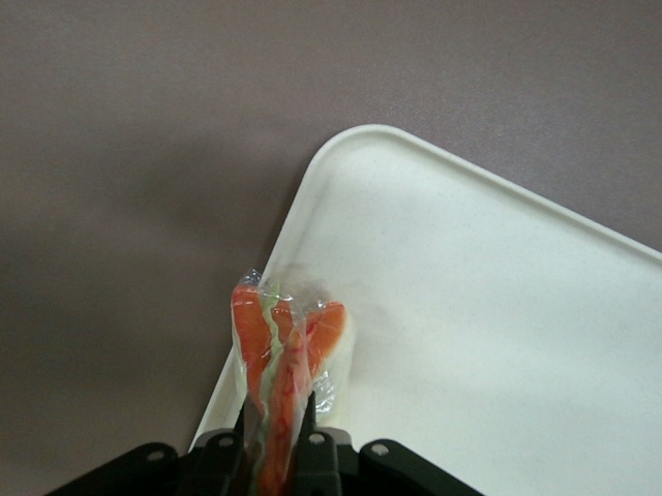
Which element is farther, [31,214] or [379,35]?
[31,214]

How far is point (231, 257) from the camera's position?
217mm

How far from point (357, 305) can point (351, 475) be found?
118mm

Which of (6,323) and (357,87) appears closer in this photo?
(357,87)

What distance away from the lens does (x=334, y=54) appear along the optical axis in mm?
195

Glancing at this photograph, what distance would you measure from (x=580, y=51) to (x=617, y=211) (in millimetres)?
81

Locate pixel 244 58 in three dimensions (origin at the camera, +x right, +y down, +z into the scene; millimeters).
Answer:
(-44, -96, 197)

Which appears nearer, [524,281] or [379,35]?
[379,35]

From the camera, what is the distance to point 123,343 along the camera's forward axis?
23.1 cm

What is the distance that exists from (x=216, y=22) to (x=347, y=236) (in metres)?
0.12

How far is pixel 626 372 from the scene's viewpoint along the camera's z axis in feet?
0.72

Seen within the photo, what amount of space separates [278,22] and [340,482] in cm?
19.5

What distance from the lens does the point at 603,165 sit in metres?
0.20

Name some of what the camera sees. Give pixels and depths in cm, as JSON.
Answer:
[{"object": "wrapped triangular sandwich", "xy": [281, 357], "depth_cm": 14.5}]

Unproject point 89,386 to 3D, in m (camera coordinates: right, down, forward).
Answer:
(-0.145, 0.080, 0.237)

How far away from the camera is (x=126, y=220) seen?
21.6 centimetres

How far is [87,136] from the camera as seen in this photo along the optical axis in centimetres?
20.8

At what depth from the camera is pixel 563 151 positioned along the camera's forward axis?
0.20m
